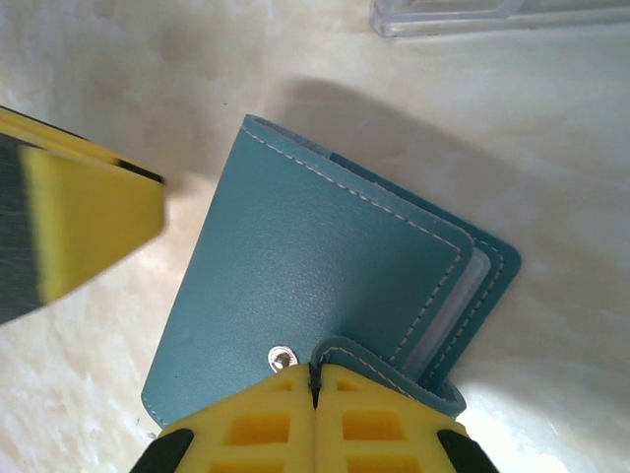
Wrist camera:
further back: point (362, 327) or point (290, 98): Point (290, 98)
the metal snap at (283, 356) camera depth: 10.3 cm
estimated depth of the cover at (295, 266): 9.8 cm
